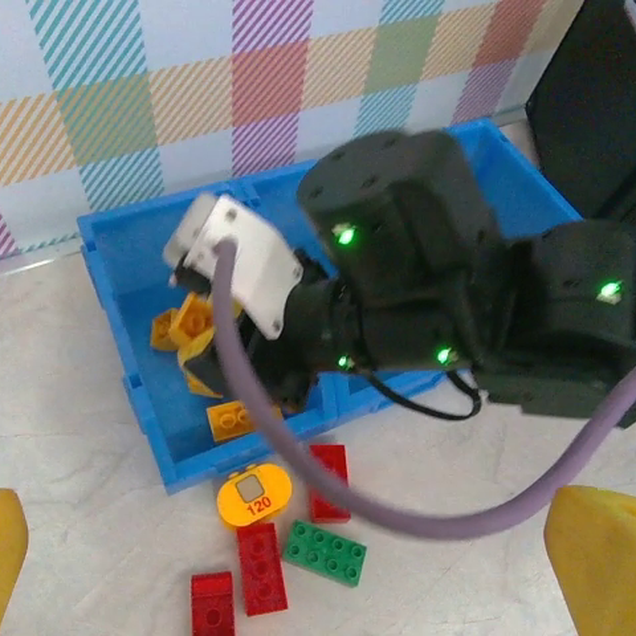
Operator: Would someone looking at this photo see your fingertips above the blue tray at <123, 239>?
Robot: no
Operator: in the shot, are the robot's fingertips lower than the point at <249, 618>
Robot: no
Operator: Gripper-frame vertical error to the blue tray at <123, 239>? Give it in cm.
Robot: down 7.4 centimeters
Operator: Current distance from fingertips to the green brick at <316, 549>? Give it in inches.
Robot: 14.2 inches
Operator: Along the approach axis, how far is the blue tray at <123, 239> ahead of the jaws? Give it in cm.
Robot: 40.6 centimeters
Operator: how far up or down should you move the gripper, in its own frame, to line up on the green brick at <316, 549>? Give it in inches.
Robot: down 11.0 inches
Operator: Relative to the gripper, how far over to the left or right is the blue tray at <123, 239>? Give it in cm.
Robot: left 14.7 centimeters
